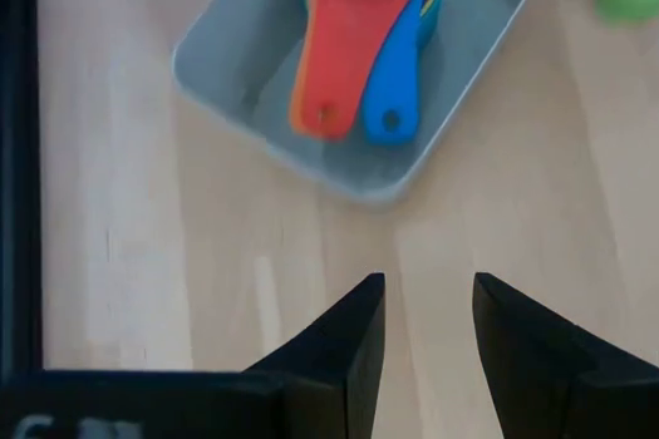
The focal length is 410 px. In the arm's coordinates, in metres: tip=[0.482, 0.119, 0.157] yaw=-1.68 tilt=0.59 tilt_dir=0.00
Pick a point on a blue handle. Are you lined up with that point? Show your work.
Blue handle: at (393, 80)
Spot straight below the gripper: (425, 304)
Error right in the picture ≈ -0.015 m
Error up in the picture ≈ 0.115 m
Picture right, in the arm's axes = (cos(yaw), sin(yaw)) = (cos(-1.68), sin(-1.68)) = (-0.109, -0.994)
Picture up, in the arm's axes = (-sin(yaw), cos(yaw)) = (0.994, -0.109)
Move = error right × picture right + error up × picture up = -0.015 × (-0.109, -0.994) + 0.115 × (0.994, -0.109) = (0.116, 0.002) m
New position = tip + move = (0.482, 0.119) + (0.116, 0.002) = (0.598, 0.121) m
Length of the move = √(0.116² + 0.002²) = 0.116 m
Lined up (within 0.02 m)? 0.116 ≥ 0.02, so no
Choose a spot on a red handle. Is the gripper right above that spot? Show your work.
Red handle: at (326, 63)
Spot straight below the gripper: (425, 304)
Error right in the picture ≈ -0.050 m
Error up in the picture ≈ 0.123 m
Picture right, in the arm's axes = (cos(yaw), sin(yaw)) = (cos(-1.68), sin(-1.68)) = (-0.109, -0.994)
Picture up, in the arm's axes = (-sin(yaw), cos(yaw)) = (0.994, -0.109)
Move = error right × picture right + error up × picture up = -0.050 × (-0.109, -0.994) + 0.123 × (0.994, -0.109) = (0.128, 0.036) m
New position = tip + move = (0.482, 0.119) + (0.128, 0.036) = (0.610, 0.155) m
Length of the move = √(0.128² + 0.036²) = 0.133 m
Lined up (within 0.02 m)? 0.133 ≥ 0.02, so no
